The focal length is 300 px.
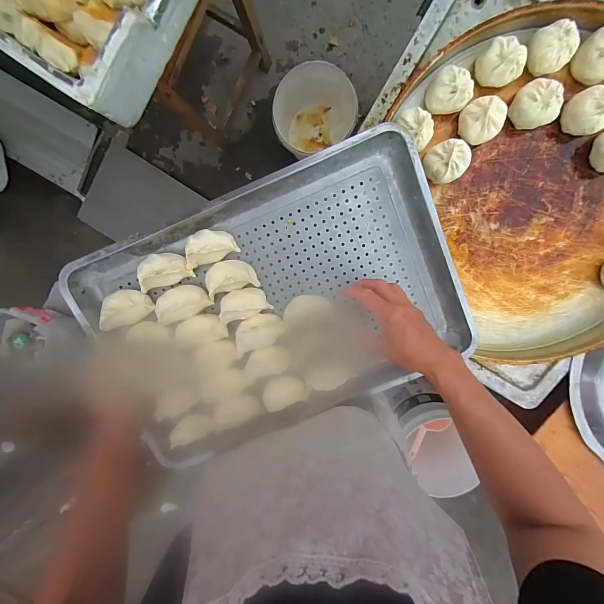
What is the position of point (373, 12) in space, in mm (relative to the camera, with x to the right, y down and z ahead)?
(258, -1041, 1091)

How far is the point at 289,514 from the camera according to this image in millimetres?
230

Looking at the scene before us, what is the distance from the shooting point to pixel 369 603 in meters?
0.175

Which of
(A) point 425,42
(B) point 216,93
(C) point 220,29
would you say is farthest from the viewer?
(B) point 216,93

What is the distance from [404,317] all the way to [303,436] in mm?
200

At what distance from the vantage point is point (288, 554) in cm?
19.7

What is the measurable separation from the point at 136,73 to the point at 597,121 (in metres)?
0.754

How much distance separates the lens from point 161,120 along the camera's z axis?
1239 mm

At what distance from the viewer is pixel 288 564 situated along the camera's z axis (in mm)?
191

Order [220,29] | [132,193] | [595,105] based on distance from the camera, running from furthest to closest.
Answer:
[132,193] → [220,29] → [595,105]

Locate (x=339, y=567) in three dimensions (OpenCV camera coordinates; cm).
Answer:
(2.4, 17.1, 19.5)

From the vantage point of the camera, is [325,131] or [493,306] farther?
[325,131]

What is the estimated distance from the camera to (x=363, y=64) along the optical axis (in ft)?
3.737

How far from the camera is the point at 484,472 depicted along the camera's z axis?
355 mm

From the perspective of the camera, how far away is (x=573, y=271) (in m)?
0.552

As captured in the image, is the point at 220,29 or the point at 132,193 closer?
the point at 220,29

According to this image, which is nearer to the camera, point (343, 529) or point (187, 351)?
point (343, 529)

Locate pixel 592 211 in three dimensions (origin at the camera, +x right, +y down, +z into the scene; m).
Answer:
(0.505, -0.158, 0.527)

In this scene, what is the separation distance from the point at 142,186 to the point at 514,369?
1.568 meters

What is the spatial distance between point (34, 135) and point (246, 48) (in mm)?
919

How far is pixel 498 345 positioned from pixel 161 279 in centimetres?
62.5

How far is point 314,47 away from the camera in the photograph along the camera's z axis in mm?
1131

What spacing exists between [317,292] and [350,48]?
1.106m
